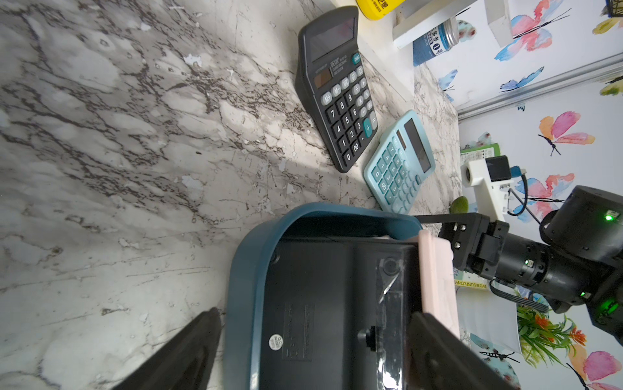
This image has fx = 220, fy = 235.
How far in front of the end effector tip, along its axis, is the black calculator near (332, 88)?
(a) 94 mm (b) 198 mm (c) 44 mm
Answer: (b)
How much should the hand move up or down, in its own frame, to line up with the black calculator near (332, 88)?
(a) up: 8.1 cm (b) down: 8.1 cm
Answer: (a)
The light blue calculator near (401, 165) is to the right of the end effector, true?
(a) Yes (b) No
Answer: (a)
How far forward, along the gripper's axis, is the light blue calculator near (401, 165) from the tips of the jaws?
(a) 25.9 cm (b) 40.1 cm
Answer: (a)
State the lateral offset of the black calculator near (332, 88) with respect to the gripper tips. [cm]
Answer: right: 1.9 cm
